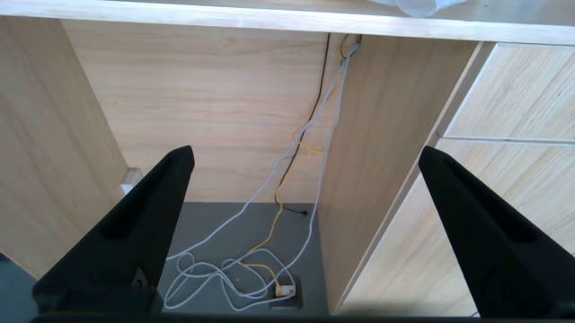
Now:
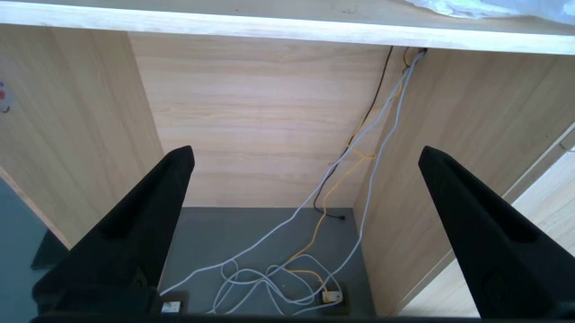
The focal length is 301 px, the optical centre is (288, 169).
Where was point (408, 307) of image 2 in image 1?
[348, 300]
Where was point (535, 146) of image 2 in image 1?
[420, 134]
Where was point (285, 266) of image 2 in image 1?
[241, 260]
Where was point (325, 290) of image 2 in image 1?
[277, 284]
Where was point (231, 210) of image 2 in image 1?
[193, 204]
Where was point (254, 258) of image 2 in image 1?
[211, 252]
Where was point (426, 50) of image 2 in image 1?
[360, 41]
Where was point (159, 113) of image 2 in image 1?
[108, 106]
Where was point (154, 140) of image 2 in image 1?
[104, 134]
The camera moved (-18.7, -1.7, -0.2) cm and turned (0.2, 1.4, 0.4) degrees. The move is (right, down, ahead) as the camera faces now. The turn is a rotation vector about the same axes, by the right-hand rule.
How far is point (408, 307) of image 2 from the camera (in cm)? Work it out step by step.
Match in image 1: (348, 300)
Lens distortion: small
Without the rotation = (348, 300) rotated by (-0.2, -1.4, -0.4) degrees = (341, 300)
Disparity in x = 341 - 408 = -67 px
Pixels from centre = 341 - 288 = 53 px
Depth = (focal length * move right - pixels from centre * move ahead) / disparity = (301 * (-18.7) - 53 * (-0.2)) / (-67) = (-5628.7 - (-10.6)) / (-67) = -5618.1 / (-67) = 83.9 cm
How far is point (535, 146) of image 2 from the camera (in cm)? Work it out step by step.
Match in image 1: (420, 134)
Lens distortion: small
Without the rotation = (420, 134) rotated by (-0.2, -1.4, -0.4) degrees = (411, 135)
Disparity in x = 411 - 535 = -124 px
Pixels from centre = 411 - 288 = 123 px
Depth = (focal length * move right - pixels from centre * move ahead) / disparity = (301 * (-18.7) - 123 * (-0.2)) / (-124) = (-5628.7 - (-24.6)) / (-124) = -5604.1 / (-124) = 45.2 cm
